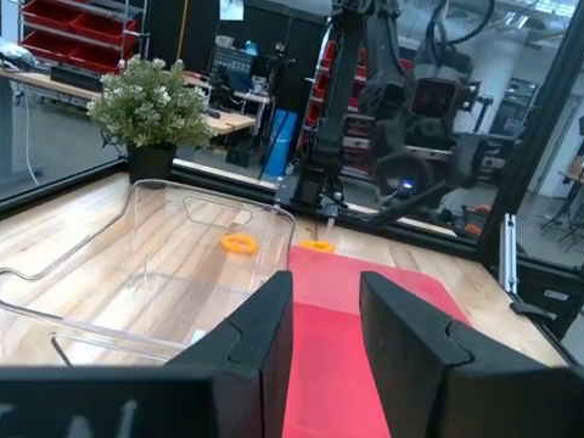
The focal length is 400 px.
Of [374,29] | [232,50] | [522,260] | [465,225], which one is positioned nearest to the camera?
[374,29]

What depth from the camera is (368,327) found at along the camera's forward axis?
0.312ft

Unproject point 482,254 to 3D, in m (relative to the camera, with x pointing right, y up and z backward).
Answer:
(0.389, -0.073, -0.799)

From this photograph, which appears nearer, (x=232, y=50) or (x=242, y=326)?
(x=242, y=326)

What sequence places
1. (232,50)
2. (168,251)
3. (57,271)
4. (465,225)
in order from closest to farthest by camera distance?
(57,271), (168,251), (465,225), (232,50)

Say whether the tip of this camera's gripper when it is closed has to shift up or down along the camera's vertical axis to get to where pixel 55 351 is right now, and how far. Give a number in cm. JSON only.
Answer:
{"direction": "down", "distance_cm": 8.6}

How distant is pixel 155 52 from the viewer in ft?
11.519

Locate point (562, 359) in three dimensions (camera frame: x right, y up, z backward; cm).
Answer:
(35.6, -18.5, -51.0)

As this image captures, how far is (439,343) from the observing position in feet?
0.216

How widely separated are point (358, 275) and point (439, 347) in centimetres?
41.7

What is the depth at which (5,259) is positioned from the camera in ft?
1.336

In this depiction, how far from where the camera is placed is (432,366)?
0.206 feet

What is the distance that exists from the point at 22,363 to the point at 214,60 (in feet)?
11.677

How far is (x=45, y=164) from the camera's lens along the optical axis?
9.331 feet

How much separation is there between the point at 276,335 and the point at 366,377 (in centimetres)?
33.8

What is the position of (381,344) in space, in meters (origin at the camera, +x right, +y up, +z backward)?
(0.020, -0.028, -0.087)

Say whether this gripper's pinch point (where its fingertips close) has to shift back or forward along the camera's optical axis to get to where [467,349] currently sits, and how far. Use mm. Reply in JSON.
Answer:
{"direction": "back", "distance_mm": 46}

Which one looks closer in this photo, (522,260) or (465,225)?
(522,260)

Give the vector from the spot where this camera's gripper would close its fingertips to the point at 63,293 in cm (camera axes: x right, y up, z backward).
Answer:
(-23.2, -5.3, -27.0)

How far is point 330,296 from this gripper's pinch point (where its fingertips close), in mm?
381

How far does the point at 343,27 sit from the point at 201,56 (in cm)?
317.4

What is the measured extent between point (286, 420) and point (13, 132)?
2921mm

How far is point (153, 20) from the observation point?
3.432 meters

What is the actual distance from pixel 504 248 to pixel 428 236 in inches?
5.80

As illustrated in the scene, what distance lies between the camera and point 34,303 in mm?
357

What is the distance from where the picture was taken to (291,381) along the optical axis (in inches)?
13.60

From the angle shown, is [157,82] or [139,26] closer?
[157,82]
